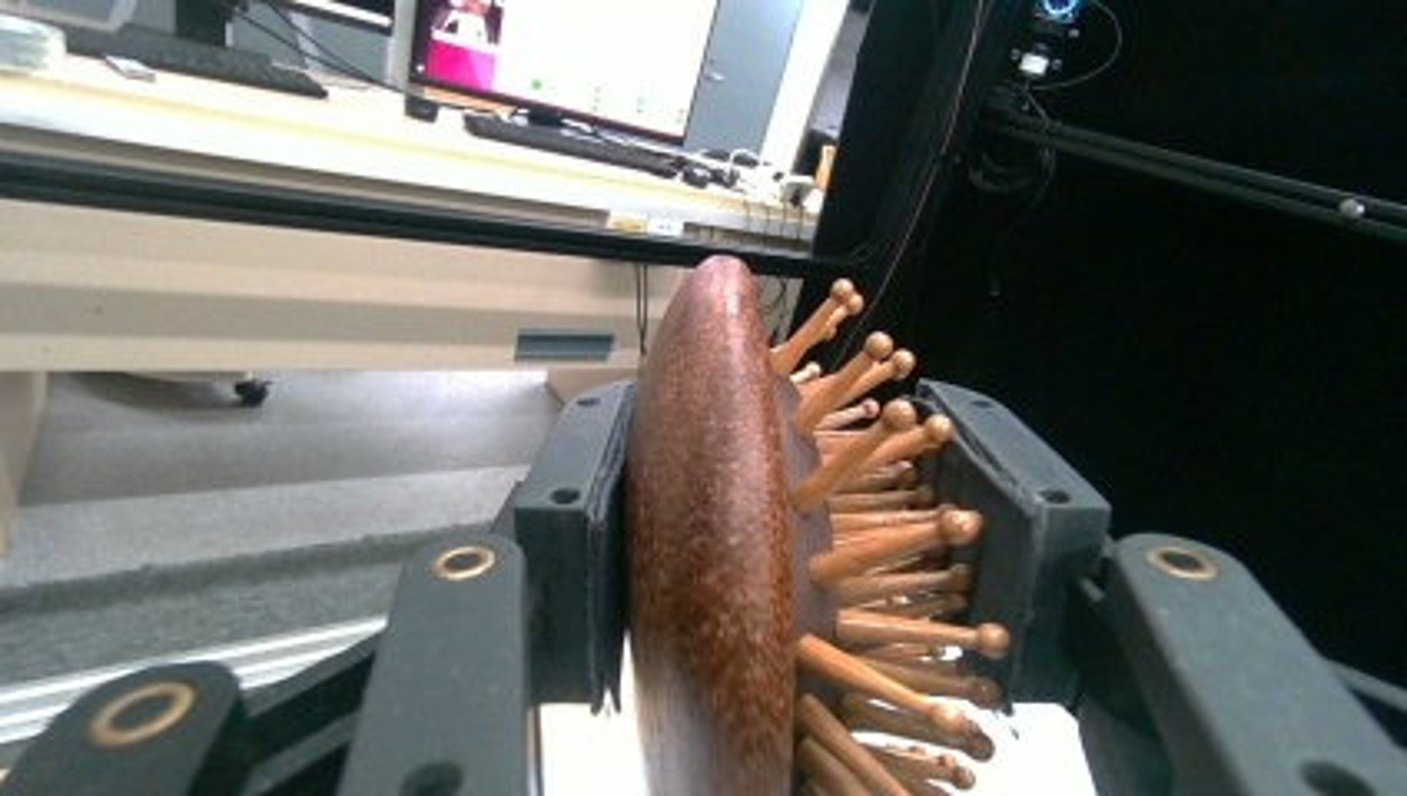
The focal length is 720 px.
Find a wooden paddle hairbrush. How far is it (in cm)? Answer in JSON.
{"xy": [778, 562], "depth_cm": 7.0}
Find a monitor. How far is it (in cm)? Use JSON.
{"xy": [569, 58], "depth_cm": 150.1}
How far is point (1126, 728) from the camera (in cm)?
6.8
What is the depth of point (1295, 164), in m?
0.97
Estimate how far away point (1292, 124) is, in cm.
97.9
